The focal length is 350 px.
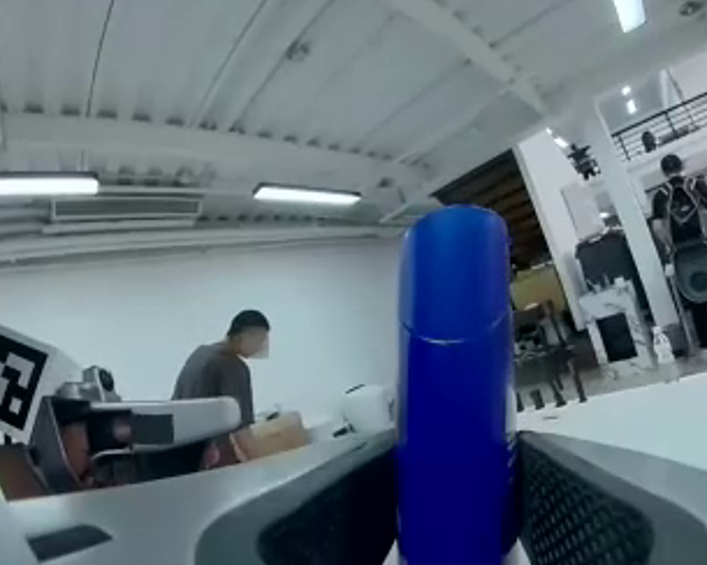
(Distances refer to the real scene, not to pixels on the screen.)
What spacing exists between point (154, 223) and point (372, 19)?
2599 mm

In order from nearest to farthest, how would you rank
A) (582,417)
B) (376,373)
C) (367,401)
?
(582,417) < (367,401) < (376,373)

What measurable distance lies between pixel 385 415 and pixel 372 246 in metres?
2.571

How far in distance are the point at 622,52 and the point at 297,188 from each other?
338.5 centimetres

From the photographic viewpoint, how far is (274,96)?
2444mm

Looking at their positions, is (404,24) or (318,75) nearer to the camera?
(404,24)

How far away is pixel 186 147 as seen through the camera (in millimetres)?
2494

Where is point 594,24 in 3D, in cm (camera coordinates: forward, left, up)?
(191.8, -176.3, 210.0)

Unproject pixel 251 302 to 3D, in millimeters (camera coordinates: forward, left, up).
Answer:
(4237, 1192, -229)

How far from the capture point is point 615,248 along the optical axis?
2.858m

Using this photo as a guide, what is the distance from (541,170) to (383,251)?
2772 millimetres

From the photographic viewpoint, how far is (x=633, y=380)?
220.0 centimetres

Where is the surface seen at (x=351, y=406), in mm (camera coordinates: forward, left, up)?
(4271, 69, -1507)

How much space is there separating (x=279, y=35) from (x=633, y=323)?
3.349 metres

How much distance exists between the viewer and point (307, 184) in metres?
3.908

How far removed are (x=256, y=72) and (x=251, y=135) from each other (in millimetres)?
719

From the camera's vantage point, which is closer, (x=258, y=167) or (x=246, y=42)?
(x=246, y=42)

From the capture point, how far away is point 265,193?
10.383 feet

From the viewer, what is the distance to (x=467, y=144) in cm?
374.4

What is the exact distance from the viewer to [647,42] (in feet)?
6.824

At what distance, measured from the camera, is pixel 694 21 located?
1.702 m

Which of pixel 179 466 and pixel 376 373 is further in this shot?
pixel 376 373

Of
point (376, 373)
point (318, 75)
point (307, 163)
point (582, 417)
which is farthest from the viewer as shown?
point (376, 373)
